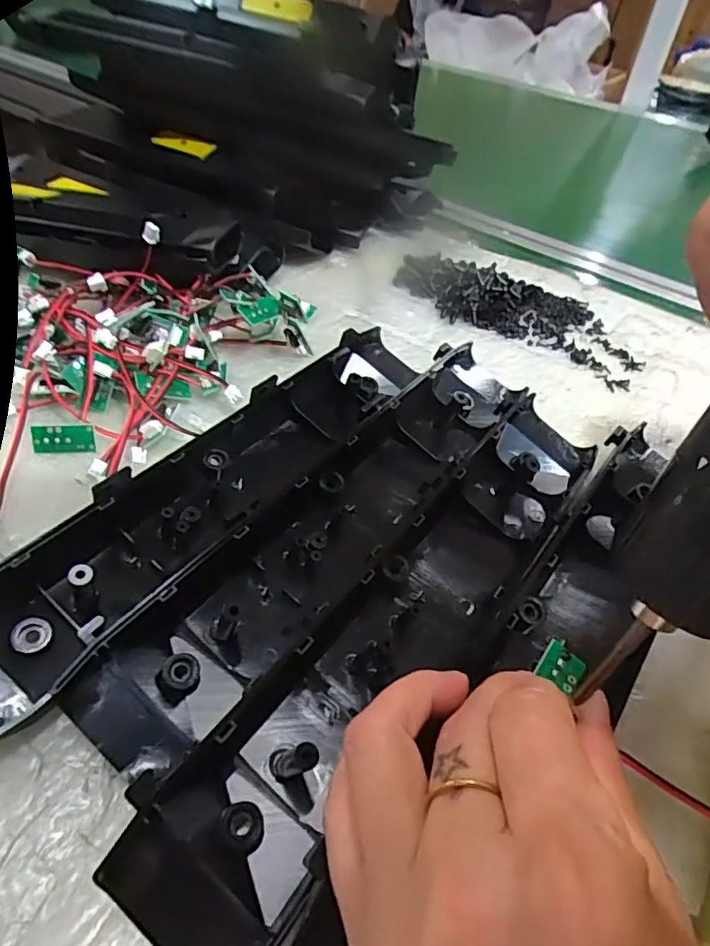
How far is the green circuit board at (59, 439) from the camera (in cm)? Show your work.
Opposite edges: (31, 440), (95, 438)
Physical span ~ 3.1 cm
Span in the image = sqrt((95 - 31)**2 + (440 - 438)**2) = 64 px
Focal length ~ 560 px
Distance = focal length * physical span / span in the image = 560 * 3.1 / 64 = 27.1 cm
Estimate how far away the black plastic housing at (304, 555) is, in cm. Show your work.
Opposite edges: (516, 392), (165, 823)
Physical span ~ 25.0 cm
Span in the image = sqrt((516 - 165)**2 + (823 - 392)**2) = 556 px
Distance = focal length * physical span / span in the image = 560 * 25.0 / 556 = 25.2 cm
